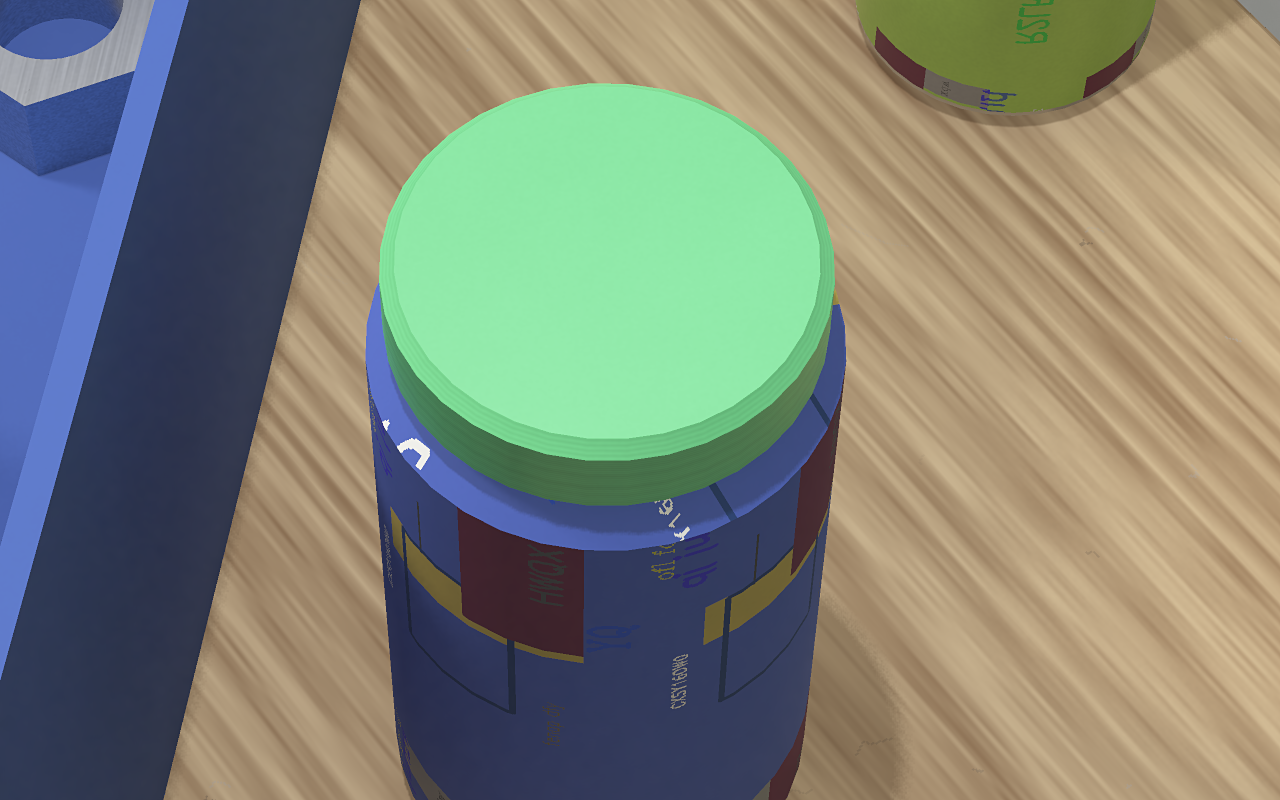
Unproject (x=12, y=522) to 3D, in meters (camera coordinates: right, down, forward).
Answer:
(-0.080, 0.016, 0.489)

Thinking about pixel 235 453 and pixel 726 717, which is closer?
pixel 726 717

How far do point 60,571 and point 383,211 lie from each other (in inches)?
6.72

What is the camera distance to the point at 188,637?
1.980 feet

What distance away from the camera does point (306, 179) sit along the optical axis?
654mm

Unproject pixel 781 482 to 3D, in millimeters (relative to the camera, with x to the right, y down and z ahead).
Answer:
(18, 11, 501)

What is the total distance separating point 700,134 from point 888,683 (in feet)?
0.455

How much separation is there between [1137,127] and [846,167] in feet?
0.171

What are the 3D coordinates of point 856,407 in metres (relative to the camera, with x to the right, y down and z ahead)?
(0.036, 0.001, 0.642)

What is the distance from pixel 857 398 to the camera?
643 millimetres

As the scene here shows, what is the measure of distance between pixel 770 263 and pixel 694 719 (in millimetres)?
78

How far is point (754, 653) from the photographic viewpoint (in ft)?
1.756

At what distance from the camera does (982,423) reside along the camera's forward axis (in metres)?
0.641

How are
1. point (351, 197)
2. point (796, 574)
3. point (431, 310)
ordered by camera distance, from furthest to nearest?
point (351, 197) > point (796, 574) > point (431, 310)

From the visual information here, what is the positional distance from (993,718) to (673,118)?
146 millimetres

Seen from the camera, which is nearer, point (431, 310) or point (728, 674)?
point (431, 310)

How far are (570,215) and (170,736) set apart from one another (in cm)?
14.2

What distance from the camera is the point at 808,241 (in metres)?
0.497

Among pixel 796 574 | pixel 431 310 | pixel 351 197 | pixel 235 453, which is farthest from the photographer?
pixel 351 197

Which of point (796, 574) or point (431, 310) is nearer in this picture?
point (431, 310)

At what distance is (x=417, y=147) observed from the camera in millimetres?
669

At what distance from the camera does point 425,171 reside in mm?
502

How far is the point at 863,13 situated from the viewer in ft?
2.217
